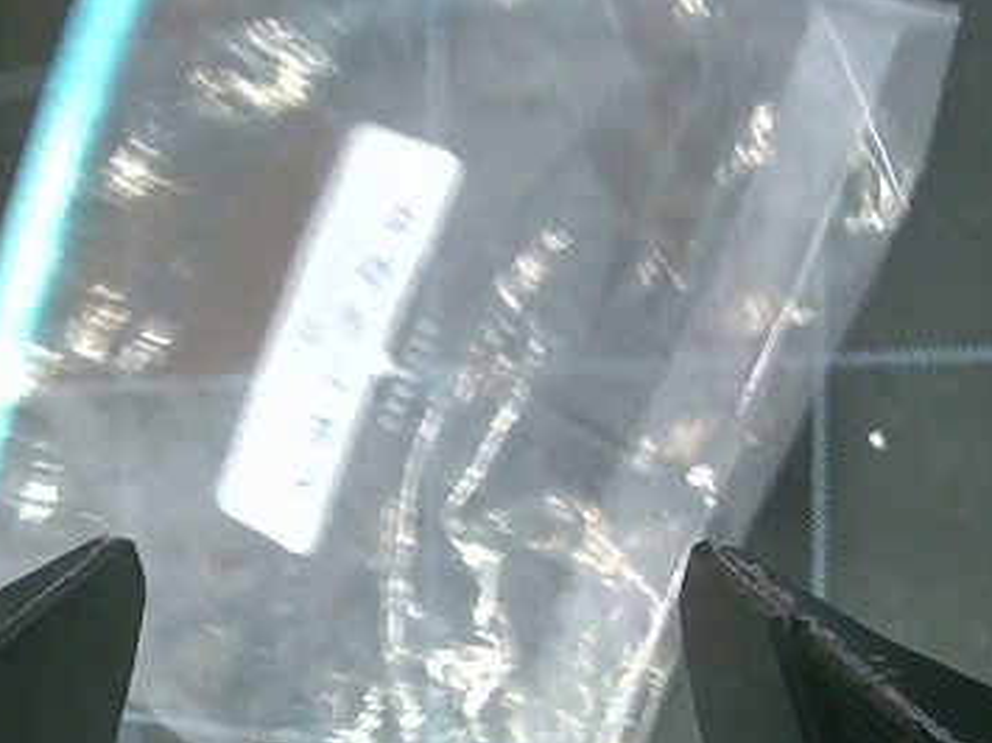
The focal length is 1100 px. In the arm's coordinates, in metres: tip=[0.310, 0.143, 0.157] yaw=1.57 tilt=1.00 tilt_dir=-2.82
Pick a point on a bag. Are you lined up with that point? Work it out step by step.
Bag: pixel (456, 216)
Going straight down, the gripper lands at: (663, 537)
Offset right in the picture ≈ -0.056 m
Offset up in the picture ≈ 0.088 m
Picture right, in the arm's axes = (cos(yaw), sin(yaw)) = (cos(1.57), sin(1.57)) = (0.001, 1.000)
Picture up, in the arm's axes = (-sin(yaw), cos(yaw)) = (-1.000, 0.001)
Move = offset right × picture right + offset up × picture up = -0.056 × (0.001, 1.000) + 0.088 × (-1.000, 0.001) = (-0.088, -0.056) m
New position = tip + move = (0.310, 0.143) + (-0.088, -0.056) = (0.222, 0.087) m
Length of the move = √((-0.088)² + (-0.056)²) = 0.104 m
Lined up (within 0.02 m)? 0.104 ≥ 0.02, so no
